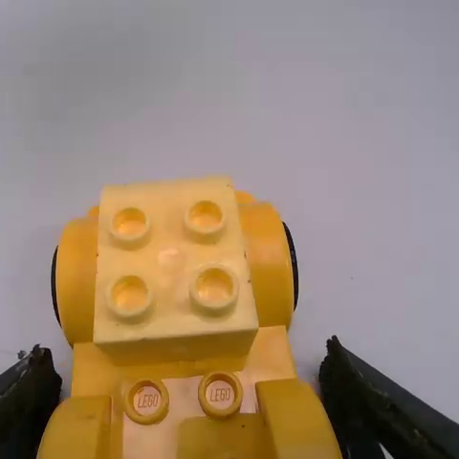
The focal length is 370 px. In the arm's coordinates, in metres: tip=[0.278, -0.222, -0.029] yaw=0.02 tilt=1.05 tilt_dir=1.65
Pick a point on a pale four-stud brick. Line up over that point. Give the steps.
Pale four-stud brick: at (170, 256)
Spot straight below the gripper: (185, 368)
Error right in the picture ≈ 0.000 m
Error up in the picture ≈ 0.016 m
Picture right, in the arm's axes = (cos(yaw), sin(yaw)) = (cos(0.02), sin(0.02)) = (1.000, 0.020)
Picture up, in the arm's axes = (-sin(yaw), cos(yaw)) = (-0.020, 1.000)
Move = error right * picture right + error up * picture up = 0.000 * (1.000, 0.020) + 0.016 * (-0.020, 1.000) = (0.000, 0.016) m
New position = tip + move = (0.278, -0.222) + (0.000, 0.016) = (0.278, -0.206) m
Length of the move = sqrt(0.000^2 + 0.016^2) = 0.016 m
Already lined up (within 0.02 m)? 0.016 < 0.02, so yes
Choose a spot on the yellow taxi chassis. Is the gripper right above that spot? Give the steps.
Yellow taxi chassis: at (270, 258)
Spot straight below the gripper: (185, 368)
Error right in the picture ≈ 0.022 m
Error up in the picture ≈ 0.021 m
Picture right, in the arm's axes = (cos(yaw), sin(yaw)) = (cos(0.02), sin(0.02)) = (1.000, 0.020)
Picture up, in the arm's axes = (-sin(yaw), cos(yaw)) = (-0.020, 1.000)
Move = error right * picture right + error up * picture up = 0.022 * (1.000, 0.020) + 0.021 * (-0.020, 1.000) = (0.022, 0.021) m
New position = tip + move = (0.278, -0.222) + (0.022, 0.021) = (0.300, -0.201) m
Length of the move = sqrt(0.022^2 + 0.021^2) = 0.030 m
Lined up (within 0.02 m)? 0.030 >= 0.02, so no
